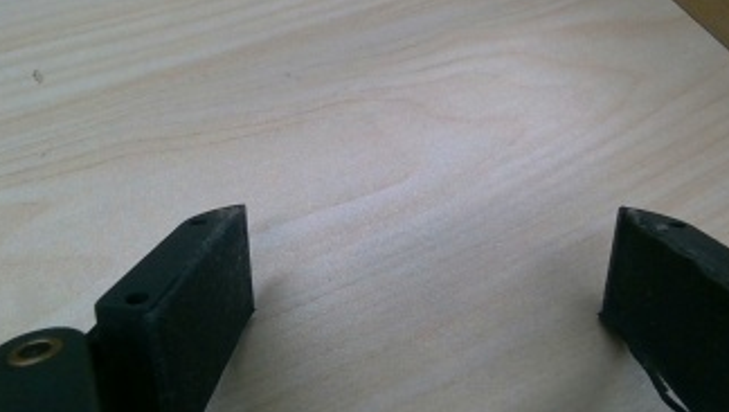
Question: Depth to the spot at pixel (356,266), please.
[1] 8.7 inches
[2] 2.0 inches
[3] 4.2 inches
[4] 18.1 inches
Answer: [3]

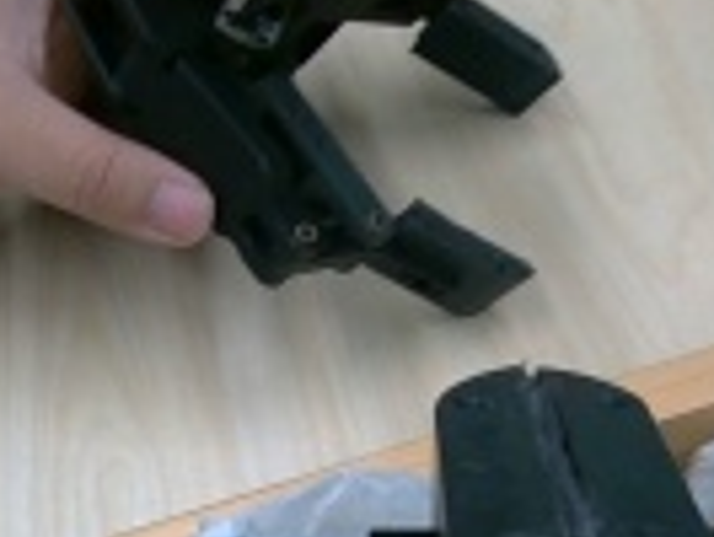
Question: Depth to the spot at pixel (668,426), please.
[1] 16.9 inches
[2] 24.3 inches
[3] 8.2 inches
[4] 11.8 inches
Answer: [3]

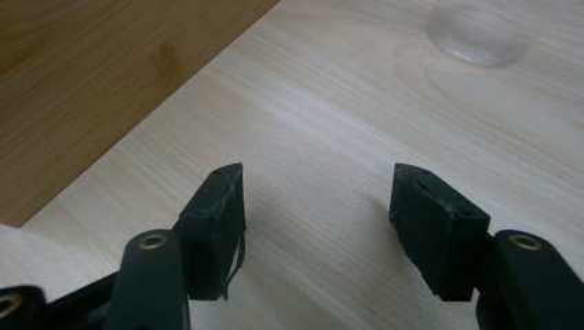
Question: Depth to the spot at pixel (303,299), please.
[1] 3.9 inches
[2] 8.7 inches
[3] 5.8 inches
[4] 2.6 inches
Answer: [1]

